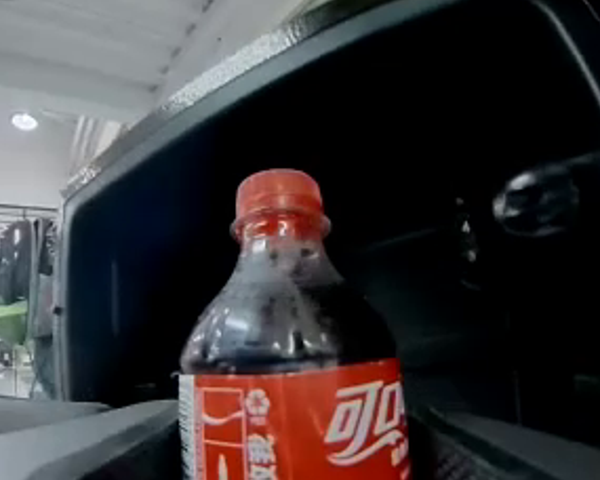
1. How far is point [146, 32] from me, looking through this camera?
Options: 1.942 m | 0.984 m | 0.499 m
1.942 m
2. Work out which of point [104, 348] and point [125, 11] is closer to the camera.
Options: point [104, 348] | point [125, 11]
point [104, 348]
3. Who's farther from the camera here, point [329, 20] or point [253, 468]?
Options: point [329, 20] | point [253, 468]
point [329, 20]
4. What distance is there between point [329, 20] and point [295, 409]?
Options: 0.545 m | 0.232 m | 0.151 m | 0.355 m
0.151 m
5. Do you think point [295, 409] or point [74, 384] is closer to the camera?
Options: point [295, 409] | point [74, 384]
point [295, 409]
